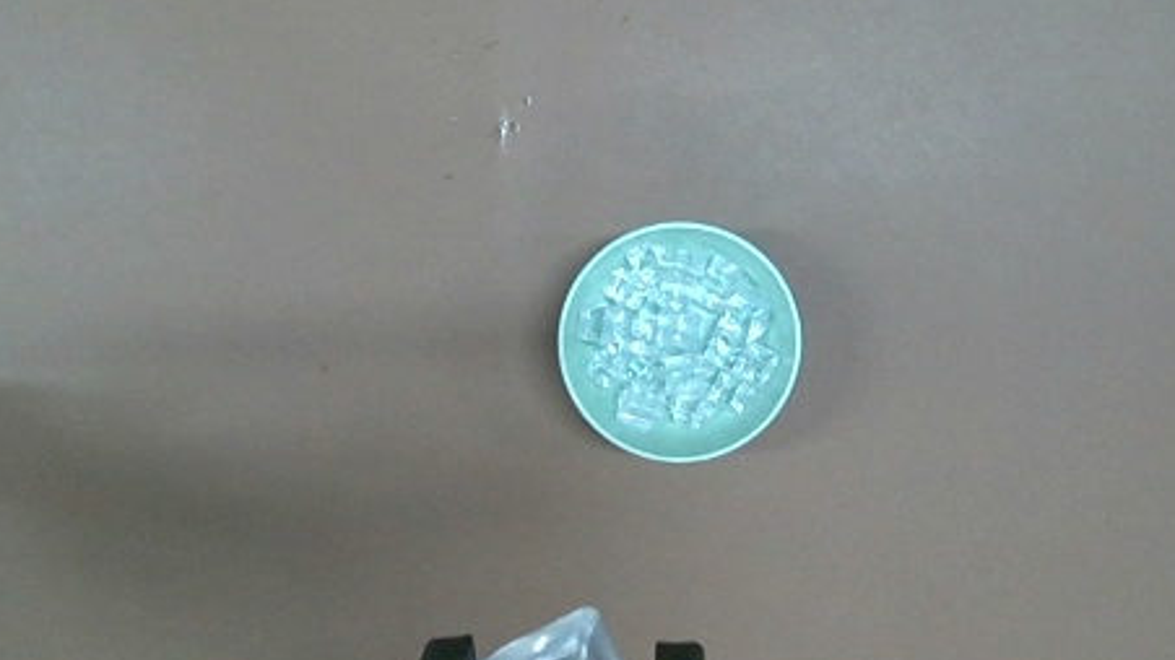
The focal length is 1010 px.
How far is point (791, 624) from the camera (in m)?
0.632
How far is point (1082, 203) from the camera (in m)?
0.592
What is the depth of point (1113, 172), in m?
0.588
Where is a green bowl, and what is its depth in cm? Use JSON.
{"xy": [666, 443], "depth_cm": 58.6}
